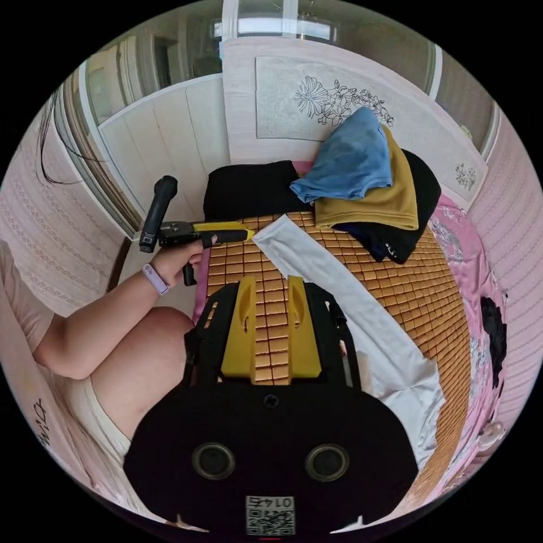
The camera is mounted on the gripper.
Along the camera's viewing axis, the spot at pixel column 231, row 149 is 47.8 centimeters out.
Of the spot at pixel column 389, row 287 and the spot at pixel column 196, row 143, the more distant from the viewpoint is the spot at pixel column 196, row 143.
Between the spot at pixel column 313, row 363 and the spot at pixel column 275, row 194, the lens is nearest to the spot at pixel column 313, row 363.
